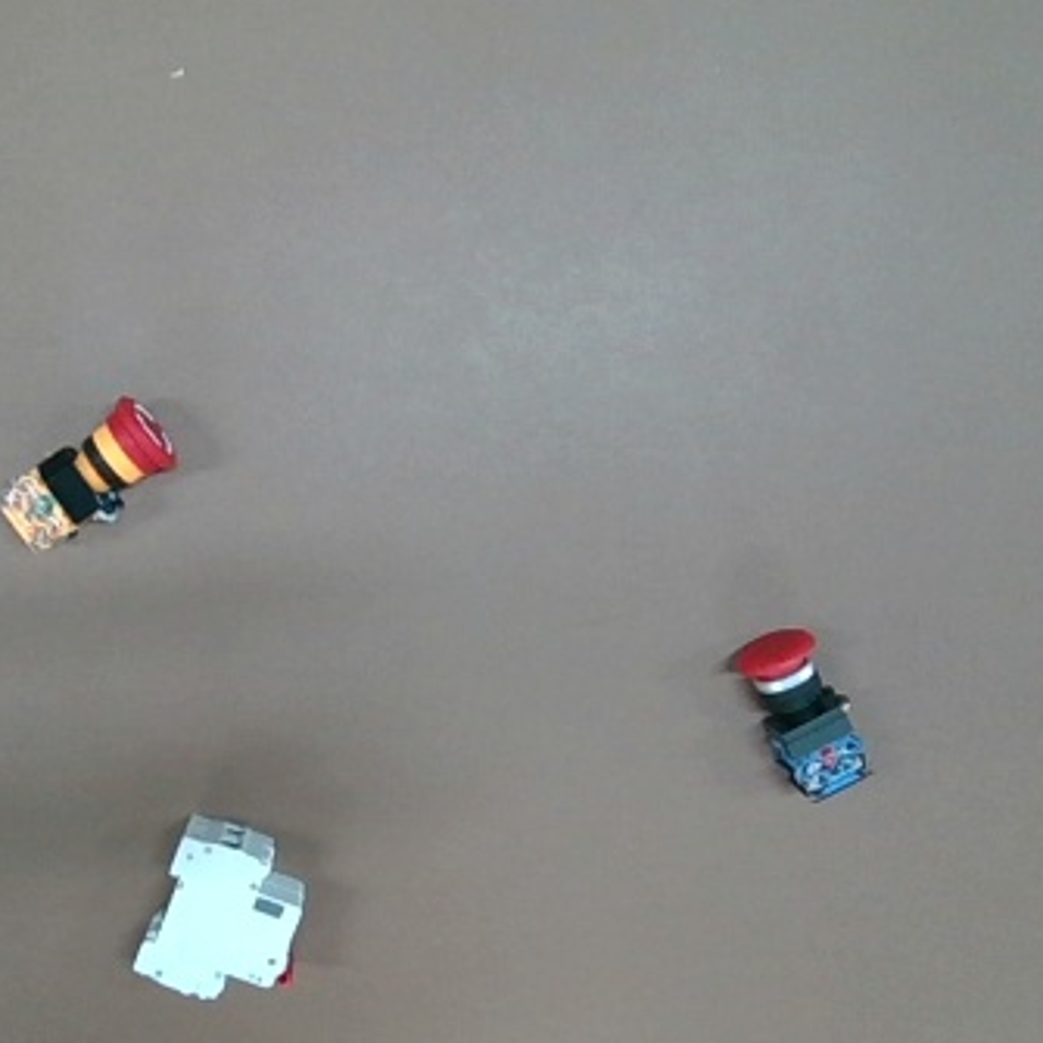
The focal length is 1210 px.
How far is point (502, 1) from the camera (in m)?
0.533
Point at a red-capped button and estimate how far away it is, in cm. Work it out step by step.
Location: (770, 658)
Edge pixels: (743, 672), (813, 637)
Apparent size = sqrt((813 - 743)^2 + (672 - 637)^2) = 78 px
Actual size ≈ 3.6 cm
Depth = focal length * actual size / apparent size = 1210 * 3.6 / 78 = 55.8 cm
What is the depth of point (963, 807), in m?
0.609
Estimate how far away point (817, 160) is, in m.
0.549
